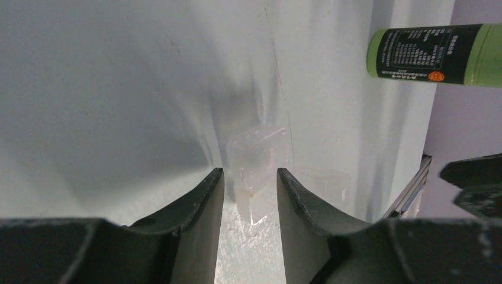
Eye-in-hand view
In the pointing direction, the distance still to close between the jaws and the green cylindrical bottle at 449,53 is 10.8 cm.
Compared with the jaws, the green cylindrical bottle at 449,53 is off to the right.
